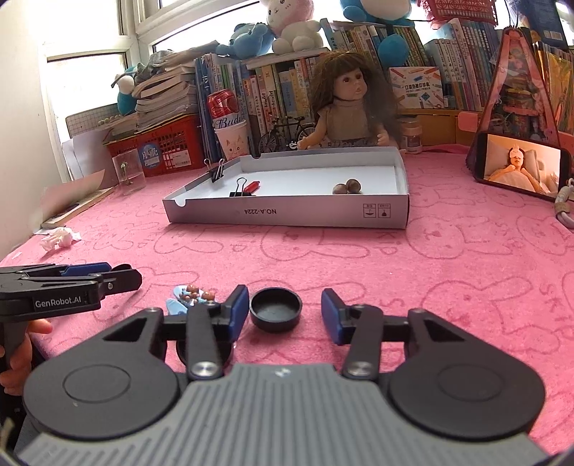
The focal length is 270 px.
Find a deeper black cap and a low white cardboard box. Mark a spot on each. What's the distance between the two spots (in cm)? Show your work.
Deeper black cap: at (276, 314), depth ≈ 15.1 cm
Low white cardboard box: at (287, 215), depth ≈ 27.7 cm
Gap in the image plane ≈ 6.4 cm
Depth gap = 27.7 − 15.1 = 12.6 cm
Total distance = √(gap in the image plane² + depth gap²) = √(6.4² + 12.6²) = 14.1 cm
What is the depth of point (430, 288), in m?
0.17
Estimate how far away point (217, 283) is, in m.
0.21
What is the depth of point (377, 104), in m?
0.46
